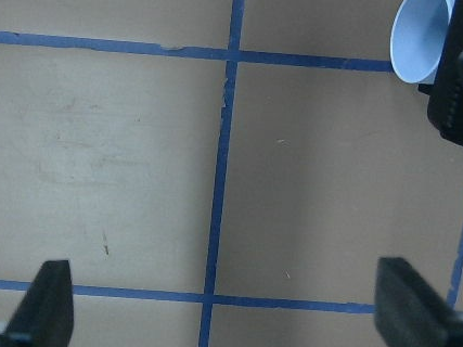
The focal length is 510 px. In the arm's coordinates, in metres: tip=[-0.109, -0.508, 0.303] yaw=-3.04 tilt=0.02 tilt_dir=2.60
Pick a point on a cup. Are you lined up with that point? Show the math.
Cup: at (422, 20)
Spot straight below the gripper: (202, 115)
Gap right in the picture ≈ 0.183 m
Gap up in the picture ≈ 0.081 m
Picture right, in the arm's axes = (cos(yaw), sin(yaw)) = (cos(-3.04), sin(-3.04)) = (-0.995, -0.101)
Picture up, in the arm's axes = (-sin(yaw), cos(yaw)) = (0.101, -0.995)
Move = gap right · picture right + gap up · picture up = 0.183 · (-0.995, -0.101) + 0.081 · (0.101, -0.995) = (-0.174, -0.099) m
New position = tip + move = (-0.109, -0.508) + (-0.174, -0.099) = (-0.283, -0.607) m
Distance to move = √((-0.174)² + (-0.099)²) = 0.200 m
Lined up (within 0.02 m)? 0.200 ≥ 0.02, so no
